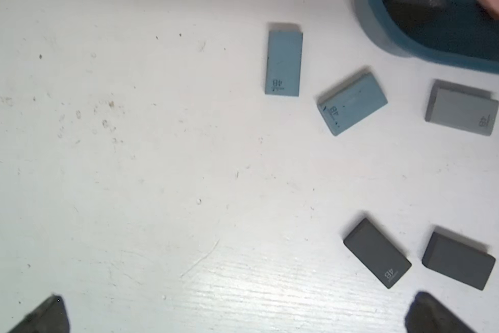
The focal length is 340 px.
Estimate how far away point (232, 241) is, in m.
0.267
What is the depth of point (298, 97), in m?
0.260
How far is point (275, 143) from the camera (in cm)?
26.2
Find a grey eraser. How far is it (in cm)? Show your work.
Location: (457, 110)
Opposite edges: (429, 102), (495, 118)
Size in pixels = √((495 − 429)² + (118 − 102)²) = 68 px
Actual size ≈ 4.7 cm
Depth = focal length × actual size / size in pixels = 340 × 4.7 / 68 = 23.5 cm
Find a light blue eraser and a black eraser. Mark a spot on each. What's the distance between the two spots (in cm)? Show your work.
Light blue eraser: at (358, 99), depth ≈ 24.9 cm
Black eraser: at (365, 242), depth ≈ 25.4 cm
Difference in the image plane ≈ 9.8 cm
Depth difference = 25.4 − 24.9 = 0.5 cm
Total distance = √(difference in the image plane² + depth difference²) = √(9.8² + 0.5²) = 9.8 cm
